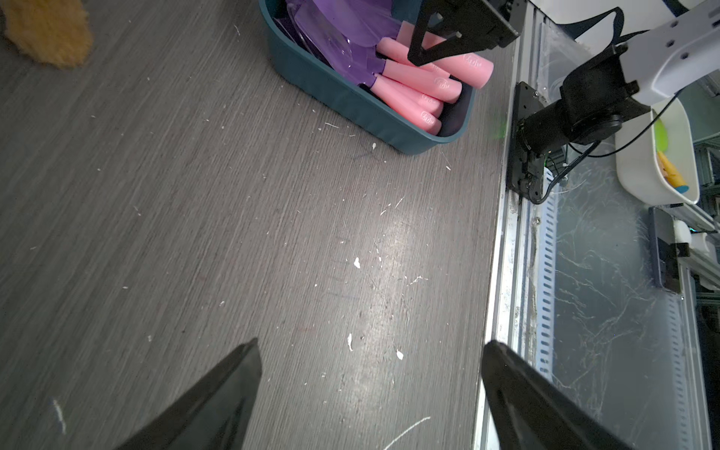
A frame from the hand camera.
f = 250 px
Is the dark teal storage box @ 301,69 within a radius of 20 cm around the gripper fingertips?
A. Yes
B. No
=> B
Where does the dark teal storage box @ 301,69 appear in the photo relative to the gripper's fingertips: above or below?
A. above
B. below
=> A
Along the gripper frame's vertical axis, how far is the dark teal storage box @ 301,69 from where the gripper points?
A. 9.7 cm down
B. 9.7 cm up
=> B
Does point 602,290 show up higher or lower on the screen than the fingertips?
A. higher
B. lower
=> A
